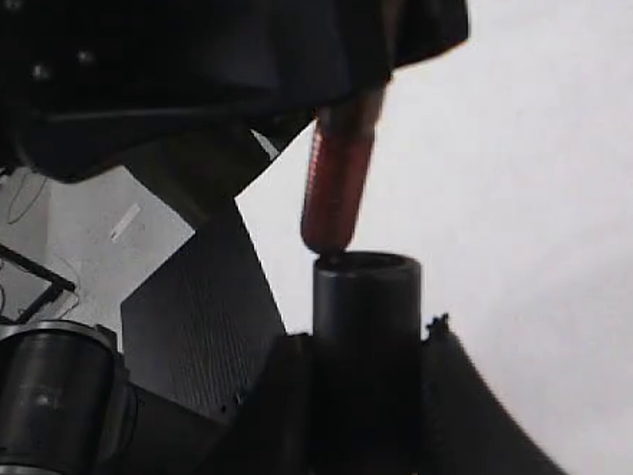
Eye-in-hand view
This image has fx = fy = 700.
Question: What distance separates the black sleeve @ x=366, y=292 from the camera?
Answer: Estimated at 104 millimetres.

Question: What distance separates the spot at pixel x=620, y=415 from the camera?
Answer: Estimated at 336 millimetres.

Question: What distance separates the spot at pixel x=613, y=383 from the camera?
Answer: Estimated at 345 millimetres.

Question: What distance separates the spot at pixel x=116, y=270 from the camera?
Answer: Estimated at 2581 millimetres.

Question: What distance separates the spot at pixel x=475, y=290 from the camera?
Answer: Estimated at 430 millimetres.

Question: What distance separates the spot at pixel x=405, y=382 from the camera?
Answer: Estimated at 107 millimetres.

